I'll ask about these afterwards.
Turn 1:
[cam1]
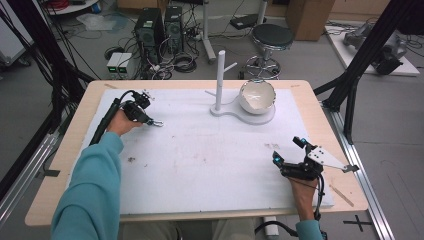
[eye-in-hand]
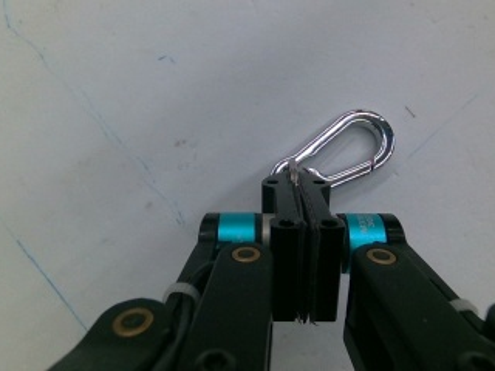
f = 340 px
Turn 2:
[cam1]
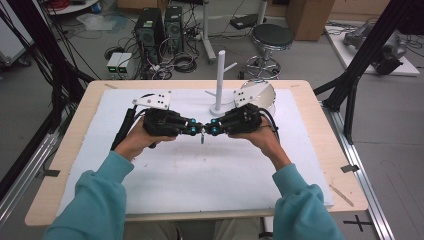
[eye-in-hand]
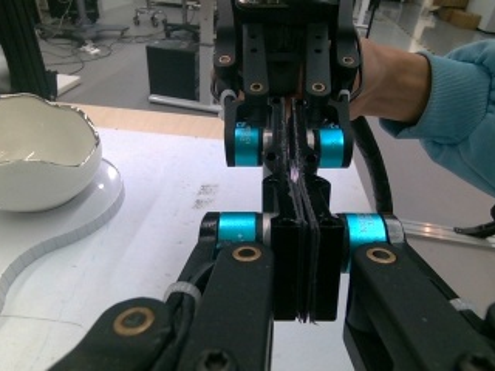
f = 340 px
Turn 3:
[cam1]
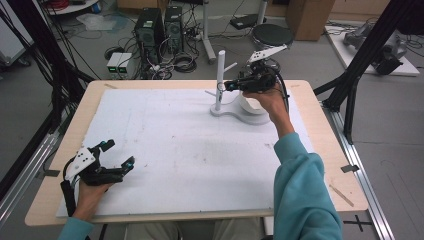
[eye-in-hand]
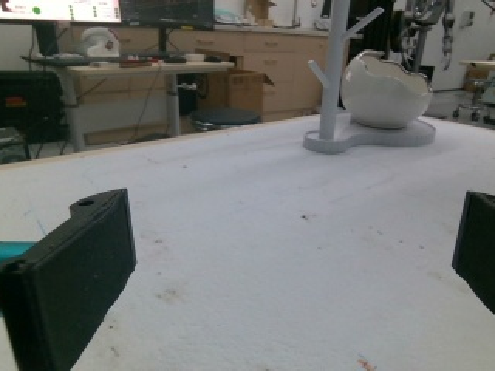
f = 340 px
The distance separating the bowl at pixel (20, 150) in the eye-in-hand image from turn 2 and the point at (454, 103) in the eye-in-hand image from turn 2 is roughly 423 millimeters.
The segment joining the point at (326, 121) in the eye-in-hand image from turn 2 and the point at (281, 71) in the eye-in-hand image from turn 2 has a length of 36 millimeters.
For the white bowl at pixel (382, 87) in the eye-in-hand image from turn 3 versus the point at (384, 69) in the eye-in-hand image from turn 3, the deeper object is the point at (384, 69) in the eye-in-hand image from turn 3.
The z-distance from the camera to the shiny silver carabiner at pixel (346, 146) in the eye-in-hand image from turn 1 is 124 millimeters.
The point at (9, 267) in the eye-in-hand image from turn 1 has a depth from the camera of 132 millimeters.
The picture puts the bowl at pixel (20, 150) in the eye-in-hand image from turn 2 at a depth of 376 millimeters.
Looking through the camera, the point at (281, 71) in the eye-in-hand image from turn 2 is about 168 millimeters away.
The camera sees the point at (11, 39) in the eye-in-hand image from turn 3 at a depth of 2478 millimeters.
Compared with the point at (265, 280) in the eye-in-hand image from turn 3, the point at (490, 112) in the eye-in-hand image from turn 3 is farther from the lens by 3460 millimeters.
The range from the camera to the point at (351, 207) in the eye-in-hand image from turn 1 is 122 millimeters.
